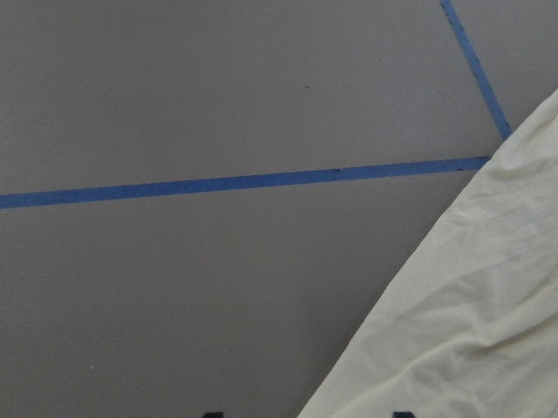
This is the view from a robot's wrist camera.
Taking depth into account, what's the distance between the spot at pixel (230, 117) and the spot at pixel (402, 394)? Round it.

21 cm

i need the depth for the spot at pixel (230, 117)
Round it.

29 cm

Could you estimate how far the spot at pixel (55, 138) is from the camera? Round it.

28 cm

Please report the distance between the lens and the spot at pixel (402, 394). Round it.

21 cm

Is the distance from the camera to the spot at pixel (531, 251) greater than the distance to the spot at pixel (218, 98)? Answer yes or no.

No

